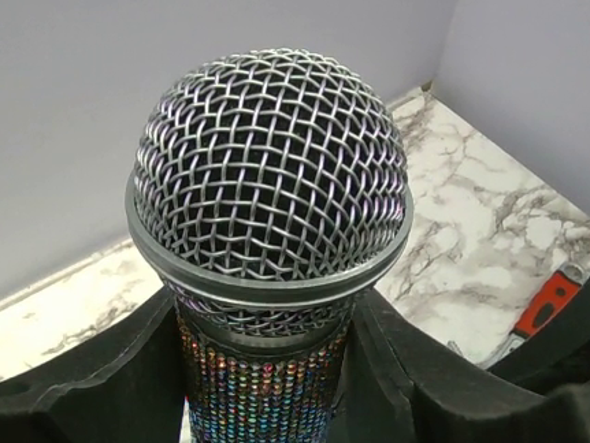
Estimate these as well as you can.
Between the mic at [270, 192] and point [535, 3], the one that comes first in depth is the mic at [270, 192].
Point [319, 267] sits 8.8 centimeters from the camera.
Measured from the camera, the farther of point [440, 431] and point [41, 67] is point [41, 67].
The range from the camera to point [226, 278] is 8.6 centimeters.
Of point [171, 189] and point [285, 427], the one sitting further away is point [285, 427].
